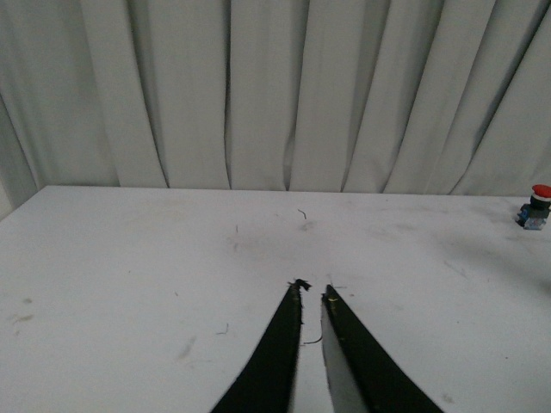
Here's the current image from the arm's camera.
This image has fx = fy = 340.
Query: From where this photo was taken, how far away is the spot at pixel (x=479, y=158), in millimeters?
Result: approximately 652 mm
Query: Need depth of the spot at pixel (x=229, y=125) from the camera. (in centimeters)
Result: approximately 61 cm
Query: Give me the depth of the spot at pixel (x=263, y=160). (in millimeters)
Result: approximately 650 mm
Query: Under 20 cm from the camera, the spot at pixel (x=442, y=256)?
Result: no
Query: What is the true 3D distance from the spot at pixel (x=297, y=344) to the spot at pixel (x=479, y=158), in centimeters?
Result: approximately 71 cm
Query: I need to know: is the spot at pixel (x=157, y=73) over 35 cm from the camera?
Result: yes
